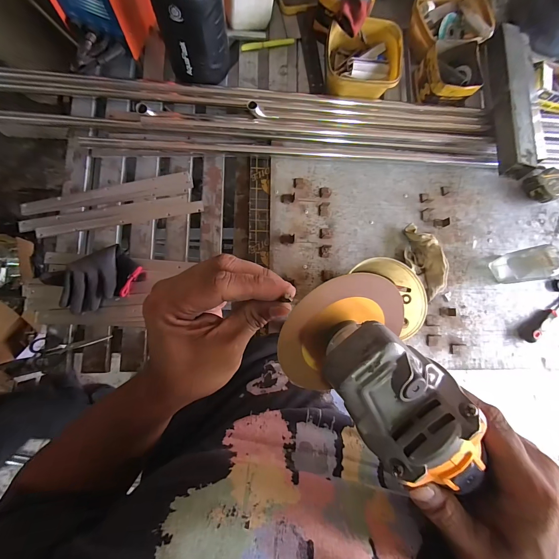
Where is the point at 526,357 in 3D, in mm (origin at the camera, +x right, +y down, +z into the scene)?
(593, 188, 696)

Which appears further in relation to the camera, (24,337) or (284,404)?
(24,337)

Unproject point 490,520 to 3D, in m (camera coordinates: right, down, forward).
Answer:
(0.141, 0.161, 0.194)

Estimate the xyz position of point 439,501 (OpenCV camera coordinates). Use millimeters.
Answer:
(105, 146, 190)

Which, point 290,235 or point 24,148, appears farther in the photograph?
point 24,148

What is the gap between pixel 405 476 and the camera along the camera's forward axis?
0.545 feet

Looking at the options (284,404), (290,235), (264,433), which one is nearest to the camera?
(264,433)

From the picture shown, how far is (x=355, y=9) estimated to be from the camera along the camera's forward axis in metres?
0.63

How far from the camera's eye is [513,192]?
2.436ft

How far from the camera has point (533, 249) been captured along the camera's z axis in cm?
62.8

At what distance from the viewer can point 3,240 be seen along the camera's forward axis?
1.22 metres

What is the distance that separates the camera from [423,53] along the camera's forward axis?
722mm

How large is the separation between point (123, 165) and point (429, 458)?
2.511ft

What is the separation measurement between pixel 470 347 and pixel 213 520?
693mm

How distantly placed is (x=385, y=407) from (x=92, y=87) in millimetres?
879

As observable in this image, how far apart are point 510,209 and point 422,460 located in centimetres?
81.6

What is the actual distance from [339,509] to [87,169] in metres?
0.78

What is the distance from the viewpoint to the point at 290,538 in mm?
186

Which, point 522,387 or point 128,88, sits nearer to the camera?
point 128,88

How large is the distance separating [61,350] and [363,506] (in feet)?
2.10

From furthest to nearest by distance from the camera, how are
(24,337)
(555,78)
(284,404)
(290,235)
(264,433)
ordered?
(24,337), (555,78), (290,235), (284,404), (264,433)

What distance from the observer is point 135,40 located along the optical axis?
0.66 m

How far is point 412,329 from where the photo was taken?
570mm
